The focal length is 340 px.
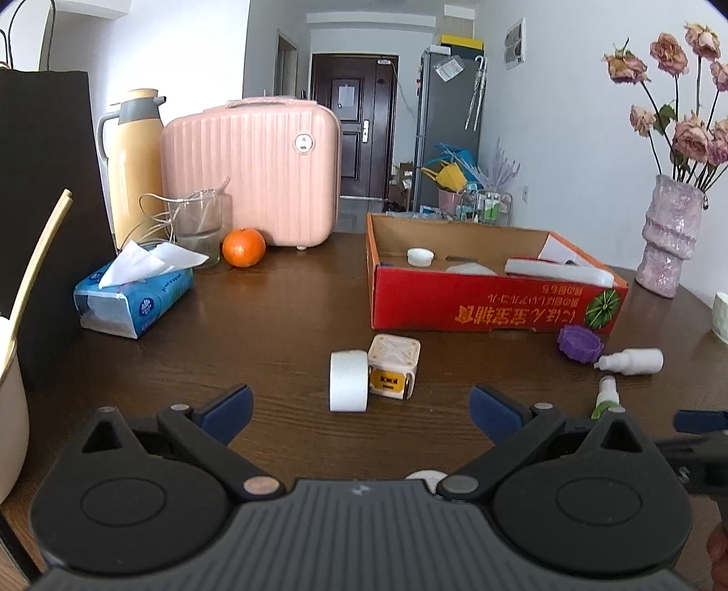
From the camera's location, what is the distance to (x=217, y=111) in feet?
1.450

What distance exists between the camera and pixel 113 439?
0.071 meters

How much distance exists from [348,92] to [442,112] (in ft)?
6.694

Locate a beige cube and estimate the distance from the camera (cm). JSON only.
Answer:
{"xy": [393, 372], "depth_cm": 25.4}

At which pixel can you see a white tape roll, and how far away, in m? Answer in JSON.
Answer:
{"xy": [349, 381], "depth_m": 0.227}

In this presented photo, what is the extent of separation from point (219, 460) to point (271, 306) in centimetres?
32.9

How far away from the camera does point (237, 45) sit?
1984 mm

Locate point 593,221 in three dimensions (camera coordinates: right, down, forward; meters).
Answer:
(0.903, -0.320, 1.079)

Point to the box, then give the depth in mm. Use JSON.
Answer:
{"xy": [492, 304], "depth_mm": 336}

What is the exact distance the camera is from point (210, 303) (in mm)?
385

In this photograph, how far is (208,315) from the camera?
358mm

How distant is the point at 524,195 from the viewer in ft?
5.758

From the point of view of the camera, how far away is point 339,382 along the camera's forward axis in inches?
8.90

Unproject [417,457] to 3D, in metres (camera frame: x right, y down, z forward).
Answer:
(0.038, 0.105, 0.213)

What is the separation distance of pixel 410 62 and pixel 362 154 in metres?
1.493

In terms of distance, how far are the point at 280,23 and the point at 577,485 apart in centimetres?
387.4

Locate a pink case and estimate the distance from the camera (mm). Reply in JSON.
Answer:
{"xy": [253, 170], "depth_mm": 475}

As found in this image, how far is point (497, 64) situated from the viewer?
2.034 metres

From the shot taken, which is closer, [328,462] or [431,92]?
[328,462]

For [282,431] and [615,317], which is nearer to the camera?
[282,431]

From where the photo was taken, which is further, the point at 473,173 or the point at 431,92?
the point at 431,92
